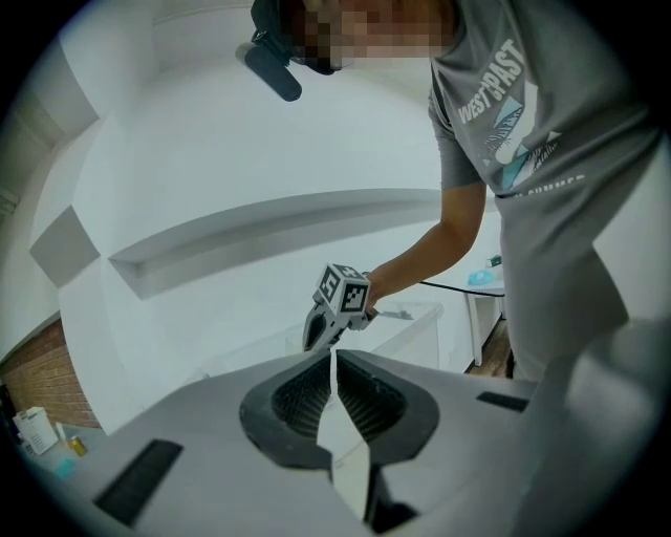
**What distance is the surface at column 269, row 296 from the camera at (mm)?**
568 mm

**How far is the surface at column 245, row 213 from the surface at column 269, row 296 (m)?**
0.311 m

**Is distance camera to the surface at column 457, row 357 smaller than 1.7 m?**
Yes

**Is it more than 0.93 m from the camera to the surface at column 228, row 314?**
No

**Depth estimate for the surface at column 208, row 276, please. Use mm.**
496 mm

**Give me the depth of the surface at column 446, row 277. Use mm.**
904 mm

